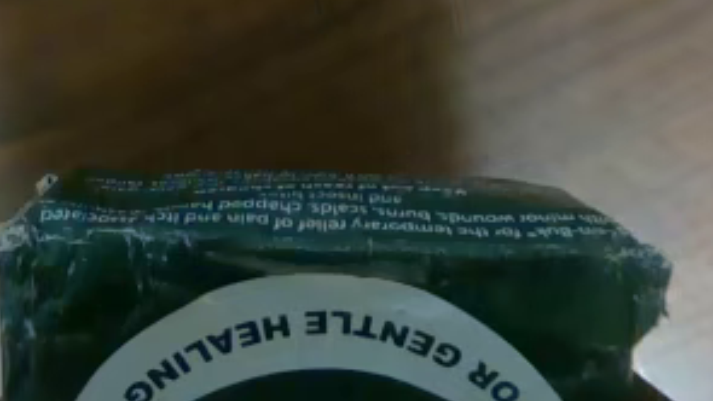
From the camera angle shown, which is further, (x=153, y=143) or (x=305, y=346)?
(x=153, y=143)

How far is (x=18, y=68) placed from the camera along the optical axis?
11.6 centimetres

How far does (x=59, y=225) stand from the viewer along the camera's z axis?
7.1cm

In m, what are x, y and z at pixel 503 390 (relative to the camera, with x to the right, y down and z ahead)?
(0.013, 0.018, 0.075)

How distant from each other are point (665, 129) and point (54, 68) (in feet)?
0.316

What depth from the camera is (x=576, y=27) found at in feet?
0.402

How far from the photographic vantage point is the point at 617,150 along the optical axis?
12.8 cm

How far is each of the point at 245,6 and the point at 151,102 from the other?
21mm

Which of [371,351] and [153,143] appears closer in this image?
[371,351]

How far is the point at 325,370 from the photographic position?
0.072m

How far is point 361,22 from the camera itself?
11.9cm

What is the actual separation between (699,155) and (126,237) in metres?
0.096

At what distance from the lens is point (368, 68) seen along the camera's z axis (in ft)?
0.398

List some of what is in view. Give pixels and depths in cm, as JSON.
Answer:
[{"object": "dark green Zam-Buk box", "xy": [320, 327], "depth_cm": 7.2}]

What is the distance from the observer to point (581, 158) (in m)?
0.127

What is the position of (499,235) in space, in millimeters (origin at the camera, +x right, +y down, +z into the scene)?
(14, 3, 78)
